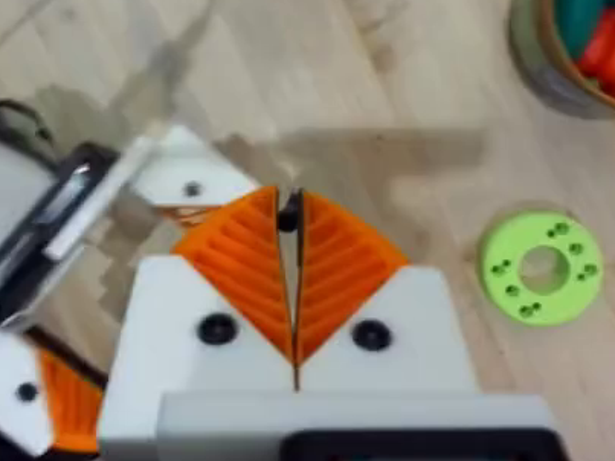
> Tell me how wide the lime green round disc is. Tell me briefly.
Best guess: 92 mm.
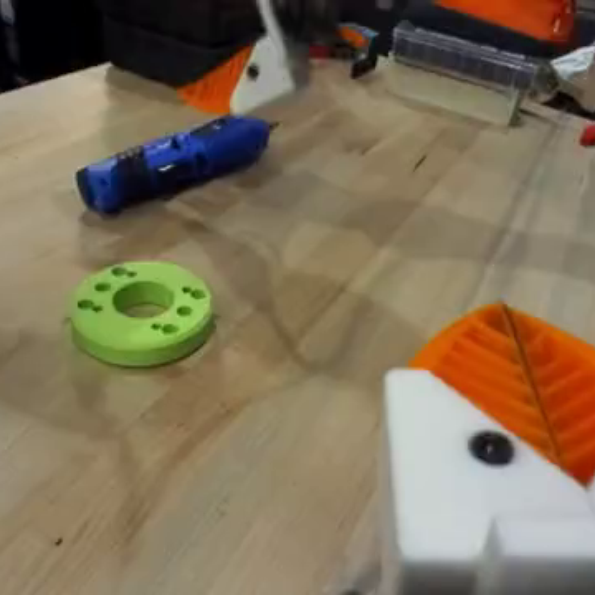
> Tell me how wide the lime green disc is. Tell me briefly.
Best guess: 84 mm.
